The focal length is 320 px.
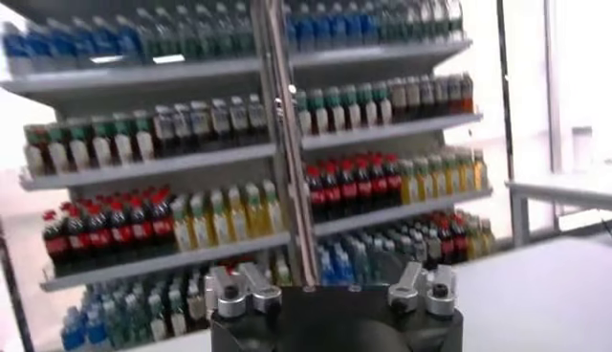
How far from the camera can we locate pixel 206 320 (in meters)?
1.221

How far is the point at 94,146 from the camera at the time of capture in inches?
44.57

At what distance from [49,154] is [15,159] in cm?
61.5

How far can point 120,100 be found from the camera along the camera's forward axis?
1366 millimetres

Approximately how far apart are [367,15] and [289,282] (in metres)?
1.163

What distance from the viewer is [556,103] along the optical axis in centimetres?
219.8

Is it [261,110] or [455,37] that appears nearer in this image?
[261,110]

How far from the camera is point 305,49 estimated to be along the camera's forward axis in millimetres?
1324

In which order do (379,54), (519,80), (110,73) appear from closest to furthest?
(110,73)
(379,54)
(519,80)

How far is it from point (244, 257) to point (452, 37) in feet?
4.535

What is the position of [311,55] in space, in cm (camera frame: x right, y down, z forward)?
(2.1, -50.9, 128.2)

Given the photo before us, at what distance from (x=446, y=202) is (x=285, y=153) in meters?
0.767

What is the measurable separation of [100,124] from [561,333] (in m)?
1.353

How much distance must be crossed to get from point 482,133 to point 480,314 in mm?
1910

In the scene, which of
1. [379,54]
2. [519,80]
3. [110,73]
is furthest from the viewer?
[519,80]

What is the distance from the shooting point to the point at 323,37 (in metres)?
1.322

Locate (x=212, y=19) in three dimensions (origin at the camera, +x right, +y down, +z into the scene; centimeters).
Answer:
(-35.8, -61.8, 120.1)

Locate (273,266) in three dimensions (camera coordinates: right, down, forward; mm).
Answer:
(-144, 369, 1369)

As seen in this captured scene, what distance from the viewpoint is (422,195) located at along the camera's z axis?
141.2 centimetres

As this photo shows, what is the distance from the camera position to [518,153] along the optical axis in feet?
7.173

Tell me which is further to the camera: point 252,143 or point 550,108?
point 550,108

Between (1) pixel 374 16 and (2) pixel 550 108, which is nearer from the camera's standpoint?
(1) pixel 374 16

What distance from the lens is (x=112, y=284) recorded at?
52.35 inches
